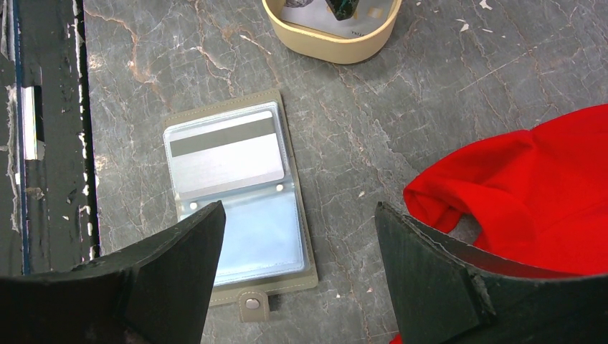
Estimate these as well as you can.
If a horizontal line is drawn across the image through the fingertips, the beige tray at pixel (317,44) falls above it.
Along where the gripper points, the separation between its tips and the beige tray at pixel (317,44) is 0.133 meters.
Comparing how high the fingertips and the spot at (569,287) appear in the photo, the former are higher.
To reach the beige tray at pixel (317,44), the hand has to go right.
